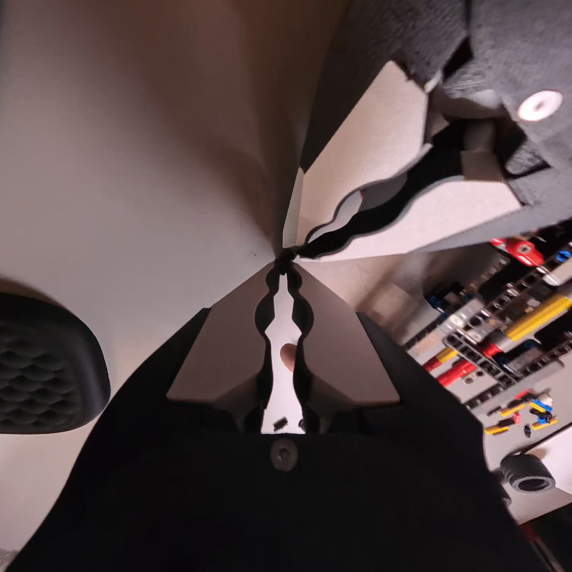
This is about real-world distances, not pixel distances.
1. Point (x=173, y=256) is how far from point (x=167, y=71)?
Somewhere around 0.096 metres.
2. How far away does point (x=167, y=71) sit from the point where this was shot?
0.117 metres from the camera.
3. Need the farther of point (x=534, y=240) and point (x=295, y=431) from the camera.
My answer is point (x=295, y=431).
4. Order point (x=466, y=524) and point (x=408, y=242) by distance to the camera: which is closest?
Point (x=466, y=524) is closest.
